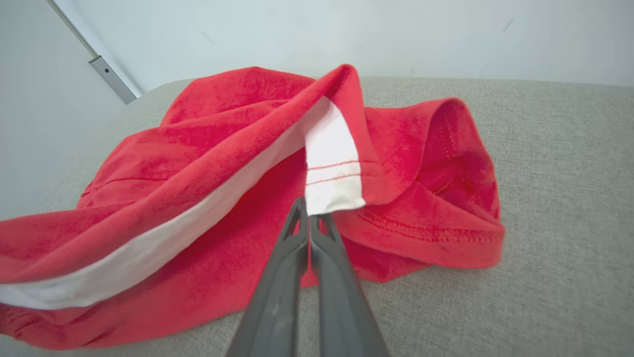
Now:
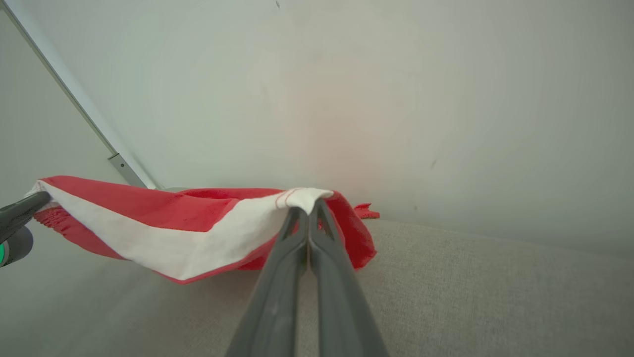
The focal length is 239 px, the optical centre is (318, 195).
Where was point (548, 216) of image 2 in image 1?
[561, 54]
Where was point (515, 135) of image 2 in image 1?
out of view
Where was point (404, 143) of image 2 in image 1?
out of view
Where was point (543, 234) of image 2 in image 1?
[552, 75]
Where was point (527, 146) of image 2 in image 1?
out of view
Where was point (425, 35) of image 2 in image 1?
out of view
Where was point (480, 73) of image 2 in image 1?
out of view
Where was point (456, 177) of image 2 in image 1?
[484, 16]
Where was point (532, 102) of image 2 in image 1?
out of view
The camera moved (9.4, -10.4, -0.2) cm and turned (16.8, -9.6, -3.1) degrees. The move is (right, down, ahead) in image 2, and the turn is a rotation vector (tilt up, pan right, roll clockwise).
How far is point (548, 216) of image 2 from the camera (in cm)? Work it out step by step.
Same point in image 1: (561, 54)
Lens distortion: too large to triangulate
Depth ≈ 26.9 cm
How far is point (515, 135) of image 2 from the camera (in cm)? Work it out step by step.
Same point in image 1: out of view, so can't triangulate
Depth ≈ 24.5 cm
